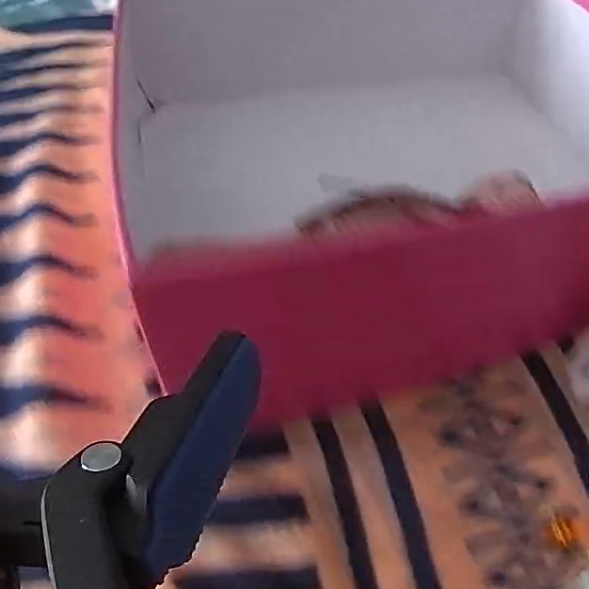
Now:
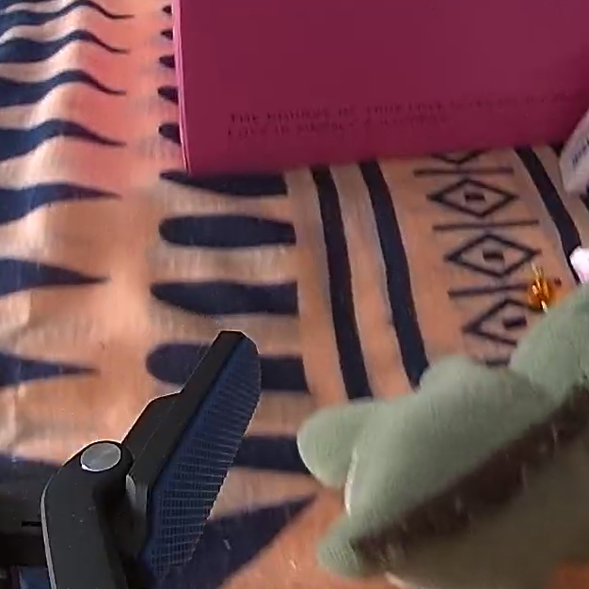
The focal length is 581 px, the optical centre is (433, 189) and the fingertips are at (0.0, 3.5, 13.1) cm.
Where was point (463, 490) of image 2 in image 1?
out of view
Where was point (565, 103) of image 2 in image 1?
[570, 302]
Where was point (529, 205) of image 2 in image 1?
[540, 428]
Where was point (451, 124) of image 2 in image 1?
[451, 347]
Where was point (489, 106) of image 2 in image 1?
[490, 327]
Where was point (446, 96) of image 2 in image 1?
[444, 337]
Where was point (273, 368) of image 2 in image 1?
out of view
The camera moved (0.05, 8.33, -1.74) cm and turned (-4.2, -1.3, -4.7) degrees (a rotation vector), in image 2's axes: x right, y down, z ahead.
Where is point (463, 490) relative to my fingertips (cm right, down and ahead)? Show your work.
Match in image 1: out of view, so can't triangulate
Estimated depth ≈ 10.6 cm
Right of the camera ≈ 0.6 cm
Down from the camera ≈ 6.1 cm
Offset = (right, down, depth) - fingertips = (0.6, 6.1, 10.6) - (0.0, 3.5, 13.1) = (0.6, 2.6, -2.5) cm
Would closing now pinch that exact spot? no
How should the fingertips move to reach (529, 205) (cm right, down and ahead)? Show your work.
Match in image 1: (540, 428)
Lens distortion: too large to triangulate
Estimated depth ≈ 26.4 cm
Right of the camera = (x - centre x) * depth / focal length = (529 - 433) * 26.4 / 581 = 4.4 cm
Down from the camera = (y - centre y) * depth / focal length = (205 - 189) * 26.4 / 581 = 0.7 cm
Offset = (right, down, depth) - fingertips = (4.4, 0.7, 26.4) - (0.0, 3.5, 13.1) = (4.4, -2.8, 13.3) cm
Would closing now pinch that exact spot? no
